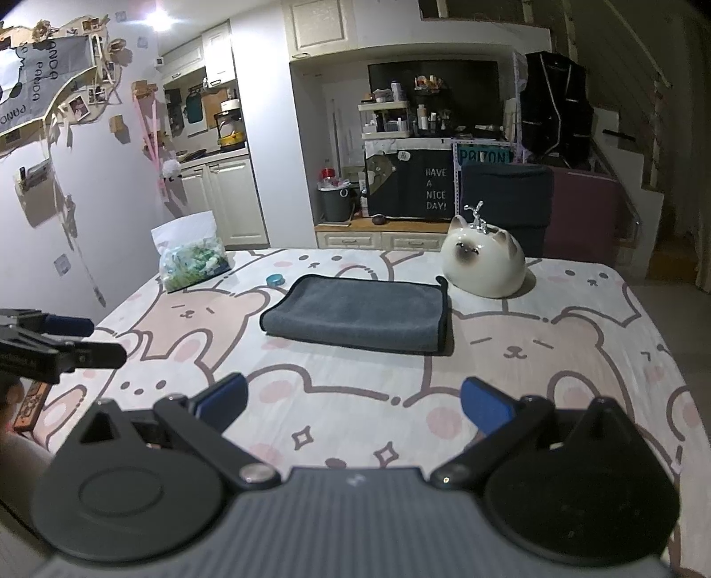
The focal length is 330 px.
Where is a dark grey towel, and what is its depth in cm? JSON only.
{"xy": [381, 315], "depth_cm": 54.1}
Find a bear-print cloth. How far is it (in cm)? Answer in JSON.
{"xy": [573, 336], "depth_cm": 44.8}
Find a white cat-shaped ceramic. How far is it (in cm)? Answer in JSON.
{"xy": [482, 258], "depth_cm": 53.9}
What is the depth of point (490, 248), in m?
0.533
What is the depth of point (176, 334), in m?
0.578
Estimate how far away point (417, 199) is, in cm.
218.0
